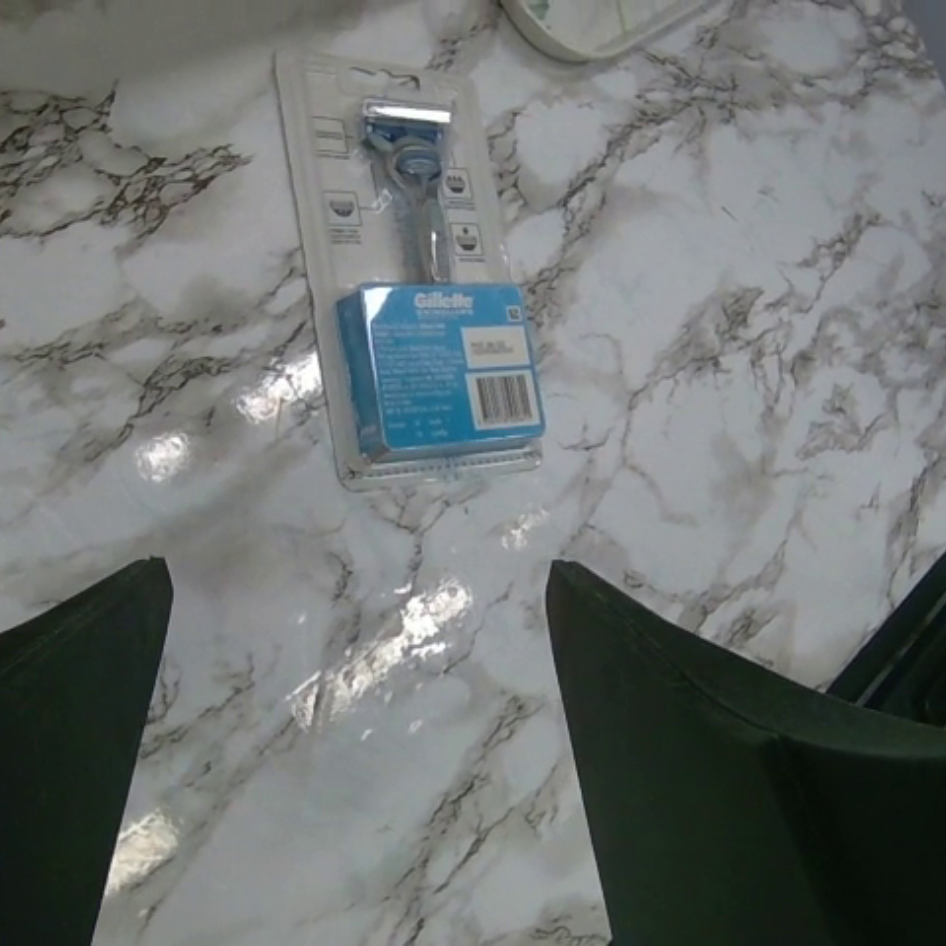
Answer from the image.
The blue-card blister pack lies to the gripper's right.
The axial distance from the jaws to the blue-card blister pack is 180 millimetres.
